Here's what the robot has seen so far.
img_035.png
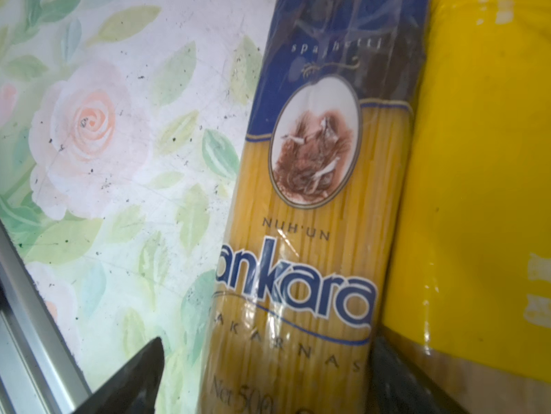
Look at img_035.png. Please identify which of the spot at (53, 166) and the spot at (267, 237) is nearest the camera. the spot at (267, 237)
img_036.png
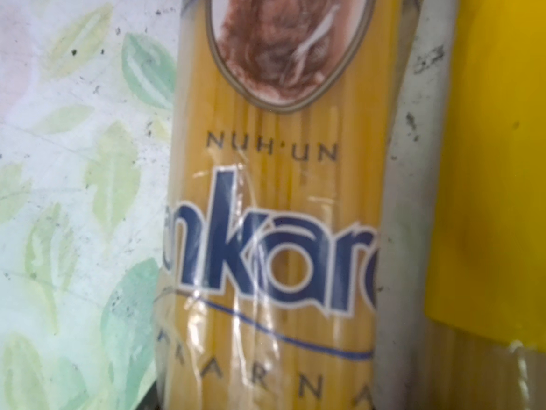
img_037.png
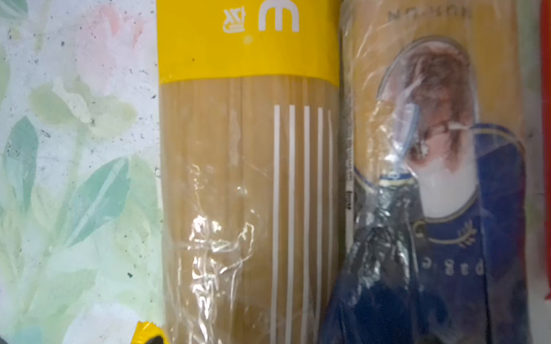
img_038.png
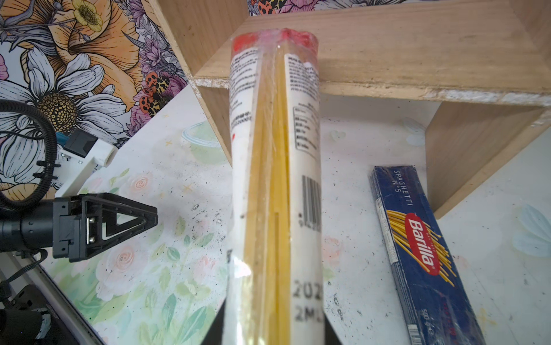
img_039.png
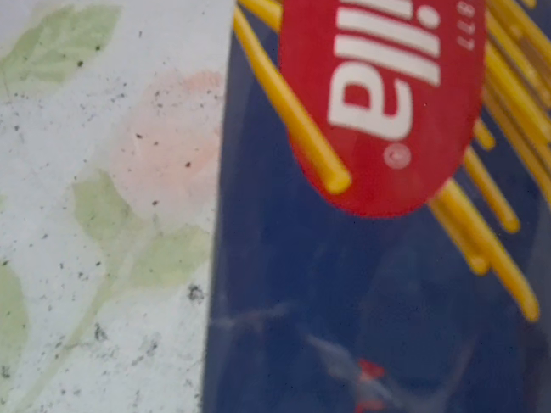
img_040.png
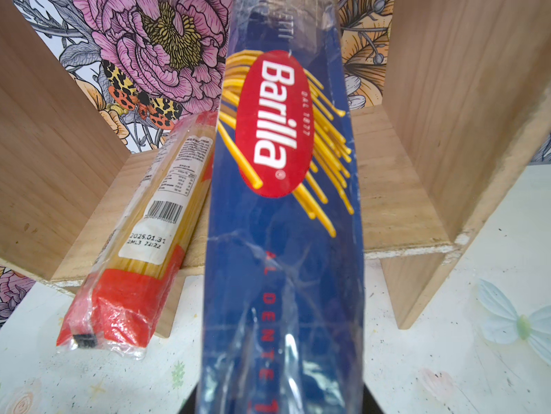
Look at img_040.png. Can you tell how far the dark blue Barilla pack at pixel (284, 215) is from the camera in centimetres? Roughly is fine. 7 cm
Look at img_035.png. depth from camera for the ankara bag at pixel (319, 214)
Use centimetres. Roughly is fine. 9 cm
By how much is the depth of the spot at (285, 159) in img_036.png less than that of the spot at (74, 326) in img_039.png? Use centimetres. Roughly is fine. 12 cm
